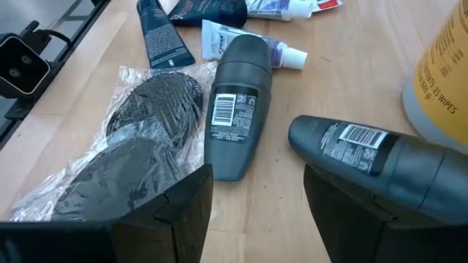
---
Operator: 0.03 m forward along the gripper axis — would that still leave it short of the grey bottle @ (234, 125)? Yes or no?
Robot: Yes
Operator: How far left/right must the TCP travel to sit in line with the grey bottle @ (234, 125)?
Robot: Left by 0.011 m
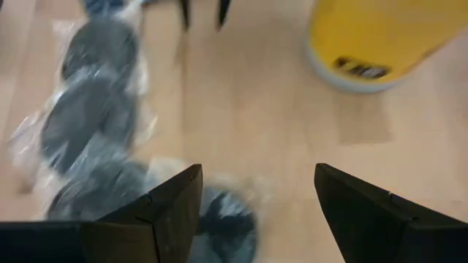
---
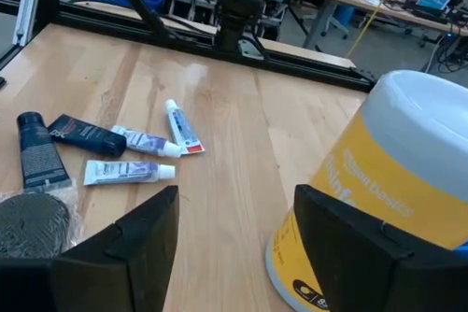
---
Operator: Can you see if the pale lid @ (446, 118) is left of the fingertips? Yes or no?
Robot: No
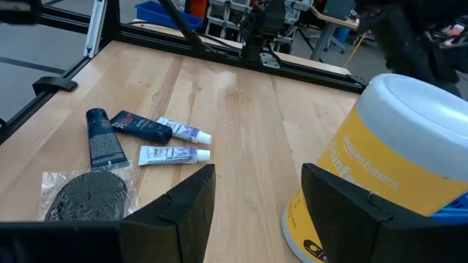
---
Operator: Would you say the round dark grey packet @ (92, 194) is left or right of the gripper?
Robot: Left
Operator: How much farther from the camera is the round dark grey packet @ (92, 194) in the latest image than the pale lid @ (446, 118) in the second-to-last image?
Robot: 0.104 m
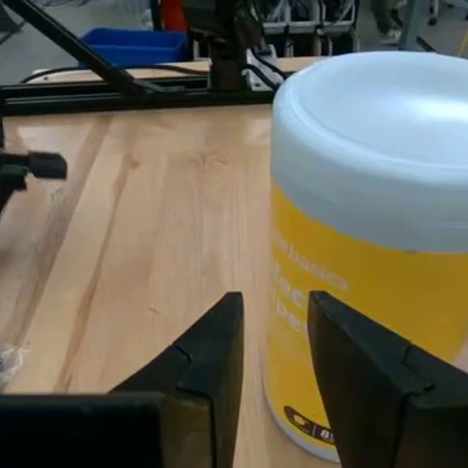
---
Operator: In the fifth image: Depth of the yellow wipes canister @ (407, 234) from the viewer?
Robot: Around 0.132 m
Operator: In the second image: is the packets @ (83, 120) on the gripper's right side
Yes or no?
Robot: No
